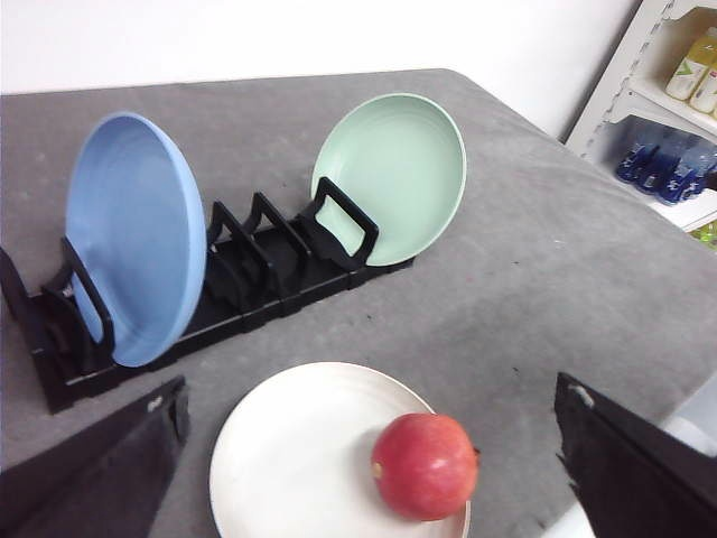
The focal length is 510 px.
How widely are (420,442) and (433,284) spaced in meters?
0.273

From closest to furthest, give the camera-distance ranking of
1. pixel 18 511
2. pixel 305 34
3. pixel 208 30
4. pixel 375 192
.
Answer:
pixel 18 511 < pixel 375 192 < pixel 208 30 < pixel 305 34

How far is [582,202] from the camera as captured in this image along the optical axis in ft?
2.821

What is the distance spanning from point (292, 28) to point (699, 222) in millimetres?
1486

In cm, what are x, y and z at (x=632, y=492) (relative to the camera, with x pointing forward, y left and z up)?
(9.1, -4.6, -4.0)

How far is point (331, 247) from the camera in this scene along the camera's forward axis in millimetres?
594

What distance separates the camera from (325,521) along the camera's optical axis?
0.391m

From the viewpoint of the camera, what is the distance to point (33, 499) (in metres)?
0.074

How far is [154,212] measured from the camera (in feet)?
1.383

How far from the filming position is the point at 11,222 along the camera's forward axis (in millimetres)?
530

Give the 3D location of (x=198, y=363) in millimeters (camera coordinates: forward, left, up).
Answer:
(467, 159, -88)

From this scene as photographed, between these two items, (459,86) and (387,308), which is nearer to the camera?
(387,308)

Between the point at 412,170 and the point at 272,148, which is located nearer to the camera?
the point at 412,170

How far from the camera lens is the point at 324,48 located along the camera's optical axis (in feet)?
3.064

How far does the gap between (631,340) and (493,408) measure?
241 millimetres

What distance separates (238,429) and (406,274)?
286 millimetres

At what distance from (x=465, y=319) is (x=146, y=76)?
60.1 cm

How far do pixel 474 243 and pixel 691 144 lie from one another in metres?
1.268

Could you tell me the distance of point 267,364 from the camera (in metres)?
0.483

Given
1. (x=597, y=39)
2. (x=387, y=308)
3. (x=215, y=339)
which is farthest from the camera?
(x=597, y=39)

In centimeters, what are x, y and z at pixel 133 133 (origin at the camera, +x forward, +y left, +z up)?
(41.6, 19.4, 10.9)

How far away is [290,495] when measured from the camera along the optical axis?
1.307ft

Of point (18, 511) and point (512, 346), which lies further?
point (512, 346)
